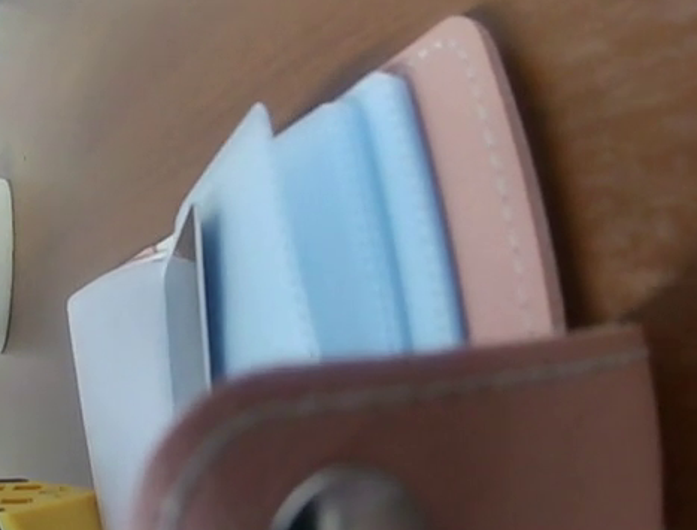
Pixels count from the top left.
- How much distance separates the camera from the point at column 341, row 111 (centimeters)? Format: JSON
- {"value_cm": 8.8}
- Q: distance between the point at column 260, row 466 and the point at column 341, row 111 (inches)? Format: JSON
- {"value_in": 2.4}
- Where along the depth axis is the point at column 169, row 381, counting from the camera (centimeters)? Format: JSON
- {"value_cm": 11.6}
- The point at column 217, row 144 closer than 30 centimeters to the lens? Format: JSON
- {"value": true}
